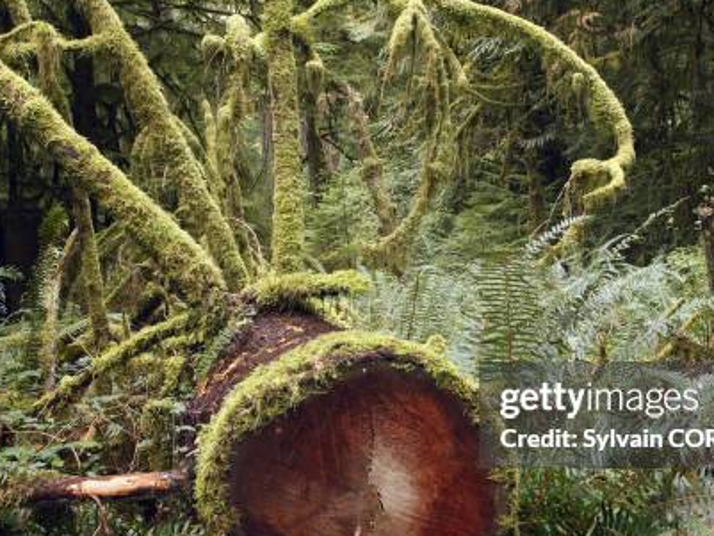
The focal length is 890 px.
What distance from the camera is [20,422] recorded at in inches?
149

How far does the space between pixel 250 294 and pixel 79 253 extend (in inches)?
60.4

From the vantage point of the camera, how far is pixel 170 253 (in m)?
3.73

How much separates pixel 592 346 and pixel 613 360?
4.3 inches

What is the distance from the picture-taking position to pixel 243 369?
323 centimetres

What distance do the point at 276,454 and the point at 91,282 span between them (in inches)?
80.1

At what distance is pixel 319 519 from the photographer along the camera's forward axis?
9.09 ft

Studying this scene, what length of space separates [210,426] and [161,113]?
2.03 meters

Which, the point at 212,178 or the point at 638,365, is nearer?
the point at 638,365

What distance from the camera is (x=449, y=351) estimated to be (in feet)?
11.5

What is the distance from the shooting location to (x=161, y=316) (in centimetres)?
552

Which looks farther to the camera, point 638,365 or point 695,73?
point 695,73

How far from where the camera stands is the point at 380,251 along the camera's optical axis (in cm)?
563

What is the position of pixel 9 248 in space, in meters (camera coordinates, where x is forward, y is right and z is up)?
(8.43, -3.25, 0.18)

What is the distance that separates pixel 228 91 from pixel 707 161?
5.35 meters

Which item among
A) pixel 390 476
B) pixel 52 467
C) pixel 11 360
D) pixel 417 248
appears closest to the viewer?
pixel 390 476

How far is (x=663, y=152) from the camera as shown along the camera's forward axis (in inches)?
348

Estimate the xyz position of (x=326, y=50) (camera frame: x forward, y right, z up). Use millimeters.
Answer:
(10010, -335, 2422)

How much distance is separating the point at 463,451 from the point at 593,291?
49.5 inches

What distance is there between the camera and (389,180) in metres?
11.5

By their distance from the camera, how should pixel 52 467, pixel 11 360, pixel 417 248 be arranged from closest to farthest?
pixel 52 467
pixel 11 360
pixel 417 248

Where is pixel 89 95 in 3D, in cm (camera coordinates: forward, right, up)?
(836, -247, 160)

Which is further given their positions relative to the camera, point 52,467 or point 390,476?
point 52,467
